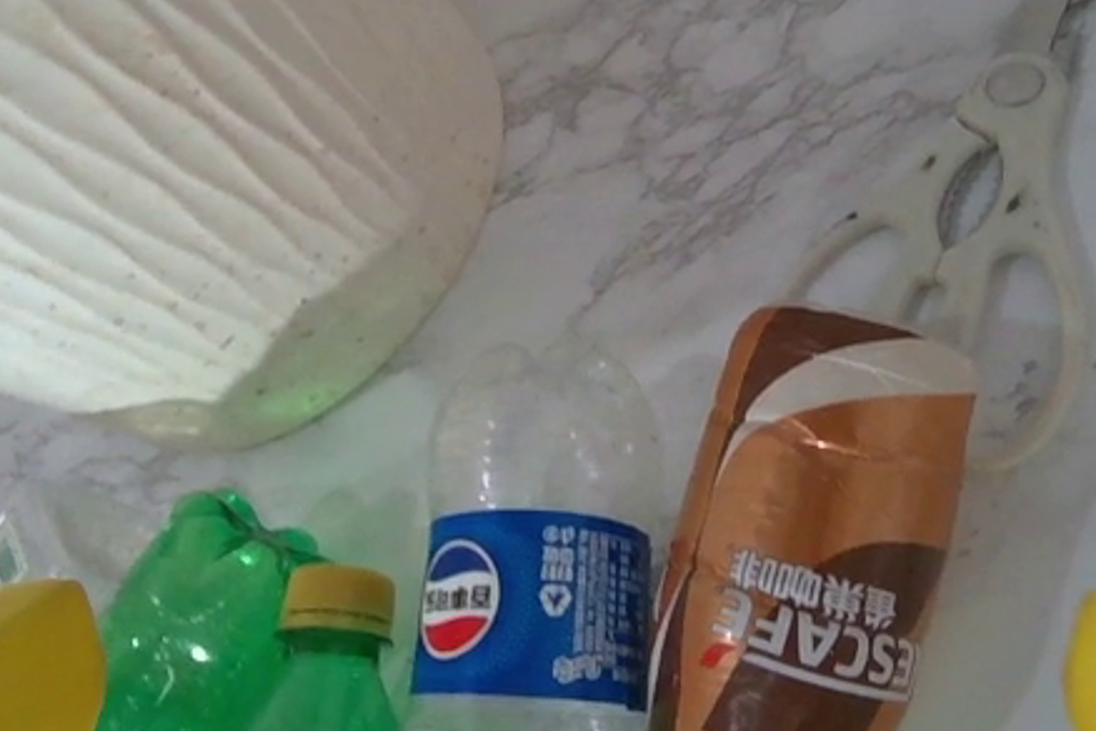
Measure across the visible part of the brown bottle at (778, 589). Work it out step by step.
True size ≈ 5.3 cm
Opposite edges: (670, 563), (923, 625)
Apparent size = √((923 - 670)² + (625 - 563)²) = 260 px
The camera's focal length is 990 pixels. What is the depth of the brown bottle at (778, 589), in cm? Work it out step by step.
Distance from the camera = focal length × true size / apparent size = 990 × 5.3 / 260 = 20.2 cm
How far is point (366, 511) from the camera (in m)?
0.326
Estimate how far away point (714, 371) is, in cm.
29.1
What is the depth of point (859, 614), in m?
0.193
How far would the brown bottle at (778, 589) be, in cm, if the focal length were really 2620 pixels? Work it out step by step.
Distance from the camera = focal length × true size / apparent size = 2620 × 5.3 / 260 = 53.4 cm
